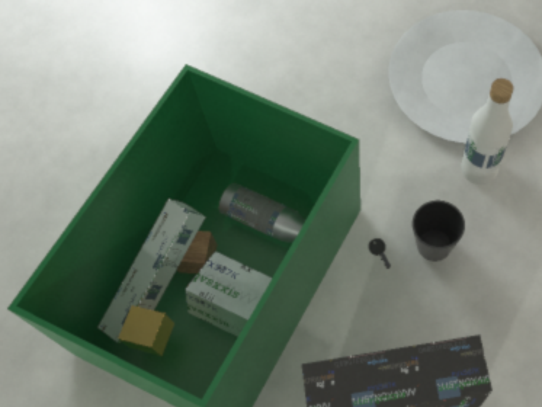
Distance of the bottle at (488, 135) from camera < 200 cm?
Answer:
yep
How far off is the box at (395, 394) from whoever took this picture? Tell me briefly.
Answer:
Around 76.0 cm.
Estimate how far the cup at (438, 228) lies from the box at (395, 394) in the physical scene. Tell me briefly.
Answer:
About 42.8 cm, straight-line.
Quick one: depth of the plate at (462, 71)? Tell me briefly.
Answer:
About 125.7 cm.
distance camera the cup at (438, 228)
Tell me briefly.
Answer:
113.7 cm, roughly.
Between the surface at (218, 47) and the surface at (182, 319), which is further from where the shot was taken? Tell me briefly.
Answer:
The surface at (218, 47), I'd say.
Which is further into the scene, the surface at (159, 384) or the surface at (192, 150)? Answer in a sentence.
Answer:
The more distant is the surface at (192, 150).
Is the surface at (369, 390) located more distant from the camera compared to the surface at (467, 109)?
Answer:
nope
